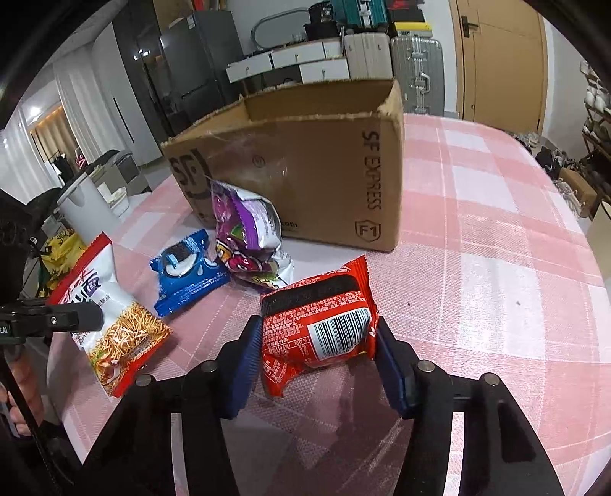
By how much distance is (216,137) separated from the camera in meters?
0.147

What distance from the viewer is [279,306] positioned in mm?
128

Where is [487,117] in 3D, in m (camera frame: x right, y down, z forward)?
(1.675, -1.434, 1.491)

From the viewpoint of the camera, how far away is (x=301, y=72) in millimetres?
1413

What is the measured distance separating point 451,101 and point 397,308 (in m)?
2.426

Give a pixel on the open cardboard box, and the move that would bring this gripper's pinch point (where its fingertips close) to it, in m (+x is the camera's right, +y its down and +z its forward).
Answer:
(305,168), offset (-0.008, -0.099, 0.015)

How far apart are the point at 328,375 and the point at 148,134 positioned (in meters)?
3.631

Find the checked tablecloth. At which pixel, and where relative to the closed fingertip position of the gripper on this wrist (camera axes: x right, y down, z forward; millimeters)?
(497, 268), offset (148, -33, 23)

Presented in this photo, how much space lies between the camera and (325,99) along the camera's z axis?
0.237m

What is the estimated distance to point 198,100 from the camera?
5.678 feet

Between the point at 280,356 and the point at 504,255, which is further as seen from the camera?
the point at 504,255

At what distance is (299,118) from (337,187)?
0.170ft

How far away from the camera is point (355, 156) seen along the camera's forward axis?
0.412 ft

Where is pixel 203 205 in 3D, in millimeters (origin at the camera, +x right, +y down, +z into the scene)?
(-118, -61, 219)

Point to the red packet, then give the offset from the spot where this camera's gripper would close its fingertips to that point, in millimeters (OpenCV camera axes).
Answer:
[320,324], offset (1, -7, -15)

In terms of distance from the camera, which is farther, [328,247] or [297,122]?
[328,247]

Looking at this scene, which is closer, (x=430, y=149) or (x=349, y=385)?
(x=349, y=385)

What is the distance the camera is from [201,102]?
68.45 inches

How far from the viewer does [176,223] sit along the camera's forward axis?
276mm
